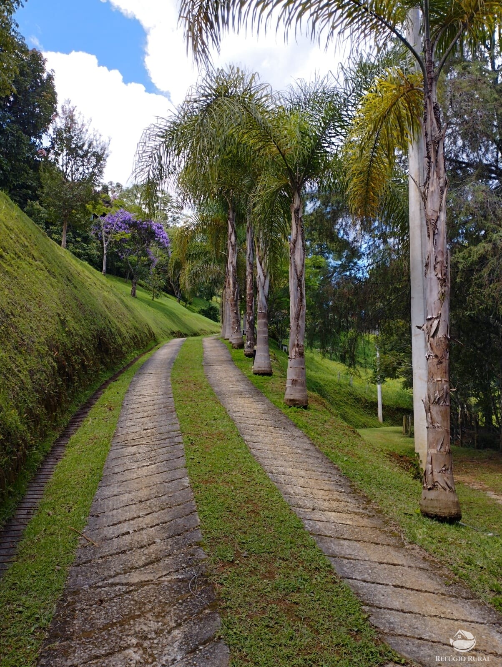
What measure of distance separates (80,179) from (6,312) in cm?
1760

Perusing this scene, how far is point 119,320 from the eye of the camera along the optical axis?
17203 millimetres

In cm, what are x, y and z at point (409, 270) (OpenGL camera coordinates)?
(372, 147, -1047)

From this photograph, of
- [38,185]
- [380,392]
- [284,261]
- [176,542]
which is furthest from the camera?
[38,185]

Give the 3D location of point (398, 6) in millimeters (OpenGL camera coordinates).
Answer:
(1785, 3967, -5410)

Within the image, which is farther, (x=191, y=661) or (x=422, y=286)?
(x=422, y=286)

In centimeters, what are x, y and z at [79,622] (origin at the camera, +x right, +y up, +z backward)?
(-109, -184, -285)

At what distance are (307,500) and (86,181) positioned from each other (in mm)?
21325

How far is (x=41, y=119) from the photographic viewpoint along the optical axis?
26.5 m

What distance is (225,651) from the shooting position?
254 cm

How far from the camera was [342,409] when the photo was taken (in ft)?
67.1

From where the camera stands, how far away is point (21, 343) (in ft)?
22.6

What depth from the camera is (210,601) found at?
2.98m

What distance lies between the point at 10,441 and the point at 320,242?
476 inches

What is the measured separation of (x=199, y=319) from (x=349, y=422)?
2682 centimetres

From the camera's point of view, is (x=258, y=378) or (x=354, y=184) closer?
(x=354, y=184)

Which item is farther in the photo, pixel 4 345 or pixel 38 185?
pixel 38 185

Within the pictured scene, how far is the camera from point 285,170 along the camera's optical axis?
9188 mm

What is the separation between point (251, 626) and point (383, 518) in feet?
7.65

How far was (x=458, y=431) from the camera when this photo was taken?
16281mm

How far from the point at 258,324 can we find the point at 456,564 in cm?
963

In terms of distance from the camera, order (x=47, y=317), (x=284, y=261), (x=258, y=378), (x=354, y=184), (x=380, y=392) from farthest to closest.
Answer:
(x=380, y=392)
(x=284, y=261)
(x=258, y=378)
(x=47, y=317)
(x=354, y=184)

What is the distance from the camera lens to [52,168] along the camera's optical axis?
72.3 ft
